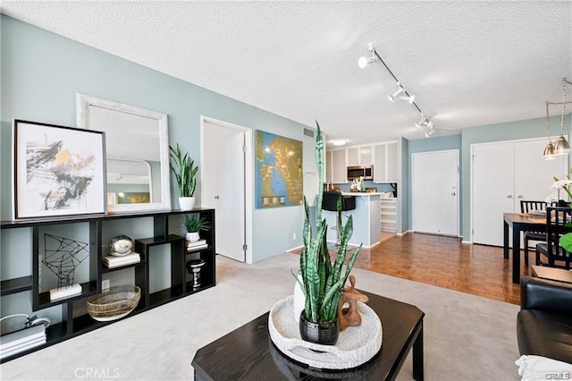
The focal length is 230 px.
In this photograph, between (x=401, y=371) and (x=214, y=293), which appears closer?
(x=401, y=371)

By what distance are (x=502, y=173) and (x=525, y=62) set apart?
2.88m

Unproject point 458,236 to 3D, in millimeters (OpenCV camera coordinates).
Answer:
(3842, 1028, 5195)

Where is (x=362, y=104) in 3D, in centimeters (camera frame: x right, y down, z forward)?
(110, -124, 335)

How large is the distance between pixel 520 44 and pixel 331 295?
102 inches

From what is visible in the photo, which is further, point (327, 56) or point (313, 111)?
point (313, 111)

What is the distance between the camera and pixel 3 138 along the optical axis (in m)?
1.64

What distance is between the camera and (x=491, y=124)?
4.39 meters

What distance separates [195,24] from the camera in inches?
68.6

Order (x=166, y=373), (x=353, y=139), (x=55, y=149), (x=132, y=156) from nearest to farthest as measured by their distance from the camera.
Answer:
(x=166, y=373) < (x=55, y=149) < (x=132, y=156) < (x=353, y=139)

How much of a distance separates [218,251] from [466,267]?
147 inches

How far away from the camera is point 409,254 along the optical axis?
388 cm

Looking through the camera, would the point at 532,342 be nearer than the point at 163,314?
Yes

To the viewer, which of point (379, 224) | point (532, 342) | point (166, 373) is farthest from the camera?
point (379, 224)

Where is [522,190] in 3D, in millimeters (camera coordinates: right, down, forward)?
(4192, 8, 4125)

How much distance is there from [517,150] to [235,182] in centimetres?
498

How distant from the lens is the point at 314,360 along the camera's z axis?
2.93 ft

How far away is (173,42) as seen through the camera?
195 cm

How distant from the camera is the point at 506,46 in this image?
1.95 metres

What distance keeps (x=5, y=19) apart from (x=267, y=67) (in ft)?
6.37

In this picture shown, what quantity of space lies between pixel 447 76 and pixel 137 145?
10.7 ft

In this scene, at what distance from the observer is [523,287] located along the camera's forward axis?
4.67 ft

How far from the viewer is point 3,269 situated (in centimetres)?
162
